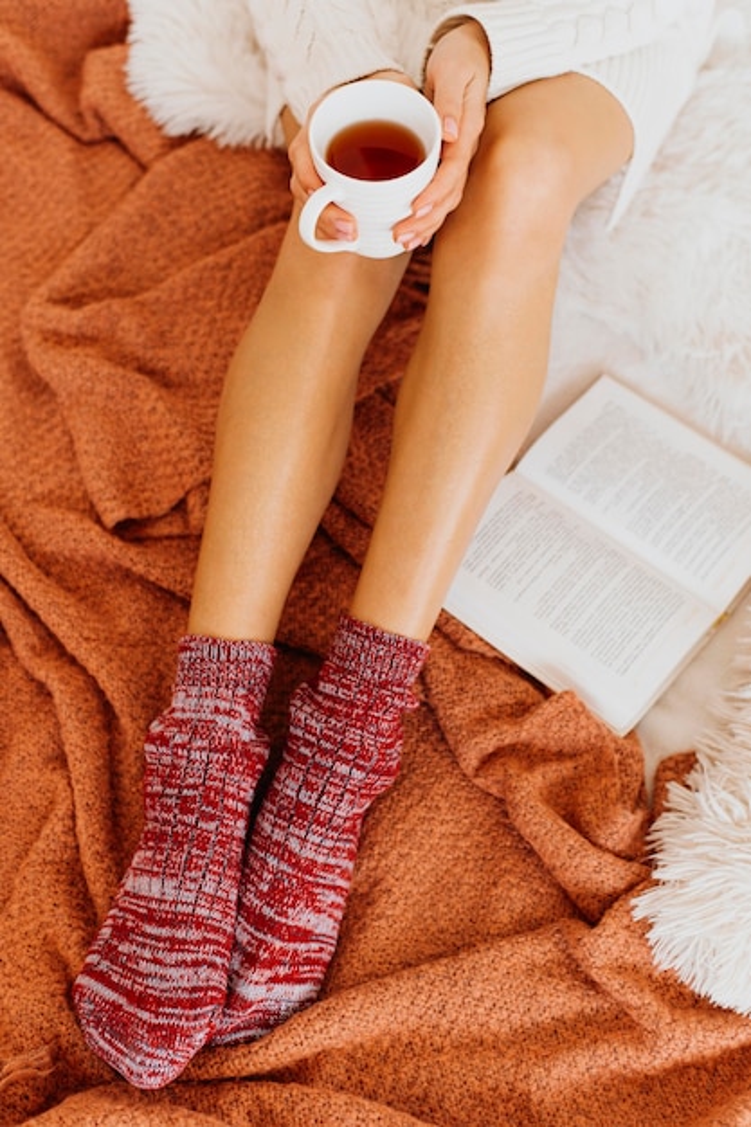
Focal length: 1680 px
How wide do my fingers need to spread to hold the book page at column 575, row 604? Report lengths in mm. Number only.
118

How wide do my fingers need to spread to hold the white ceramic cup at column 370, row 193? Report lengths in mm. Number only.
80

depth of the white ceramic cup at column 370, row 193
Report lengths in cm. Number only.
104.5

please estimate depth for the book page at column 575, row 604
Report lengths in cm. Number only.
131.2

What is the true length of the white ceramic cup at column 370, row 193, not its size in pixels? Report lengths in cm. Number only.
11.2

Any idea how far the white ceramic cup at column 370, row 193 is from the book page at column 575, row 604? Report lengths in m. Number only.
0.407

